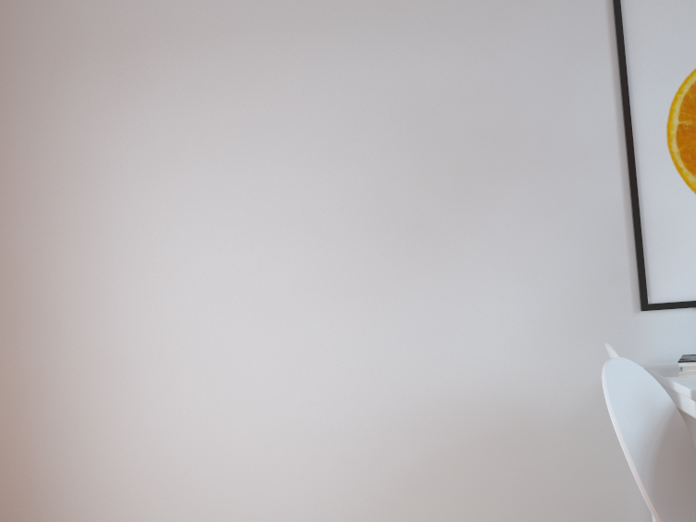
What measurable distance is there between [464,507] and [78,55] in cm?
203

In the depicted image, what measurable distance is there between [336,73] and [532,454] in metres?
1.39

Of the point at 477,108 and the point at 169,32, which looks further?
the point at 169,32

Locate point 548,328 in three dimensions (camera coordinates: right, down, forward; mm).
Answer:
(635, 213, 2599)

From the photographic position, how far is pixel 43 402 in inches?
113

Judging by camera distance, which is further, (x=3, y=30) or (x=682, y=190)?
(x=3, y=30)

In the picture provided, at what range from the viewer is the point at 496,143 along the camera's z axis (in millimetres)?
2648

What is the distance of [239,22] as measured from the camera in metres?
2.80

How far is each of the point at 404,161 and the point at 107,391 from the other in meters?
1.28

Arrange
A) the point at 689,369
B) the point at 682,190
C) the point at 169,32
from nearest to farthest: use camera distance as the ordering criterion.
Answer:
the point at 689,369 < the point at 682,190 < the point at 169,32

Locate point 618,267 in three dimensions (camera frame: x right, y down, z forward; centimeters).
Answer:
(85, 2, 257)

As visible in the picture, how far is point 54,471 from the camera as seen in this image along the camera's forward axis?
2.85m

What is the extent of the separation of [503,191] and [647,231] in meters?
0.46

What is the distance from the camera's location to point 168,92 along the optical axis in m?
2.83

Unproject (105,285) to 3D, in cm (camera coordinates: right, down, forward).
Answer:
(-84, 9, 284)

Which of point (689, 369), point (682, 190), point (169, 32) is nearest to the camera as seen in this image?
point (689, 369)

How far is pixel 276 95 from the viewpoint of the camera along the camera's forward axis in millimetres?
2770

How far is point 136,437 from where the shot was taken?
280cm

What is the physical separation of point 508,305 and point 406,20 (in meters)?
0.99

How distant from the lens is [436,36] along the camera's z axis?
106 inches

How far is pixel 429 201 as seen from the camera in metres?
2.67

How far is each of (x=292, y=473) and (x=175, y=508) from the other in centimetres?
42

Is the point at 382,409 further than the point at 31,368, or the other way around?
the point at 31,368
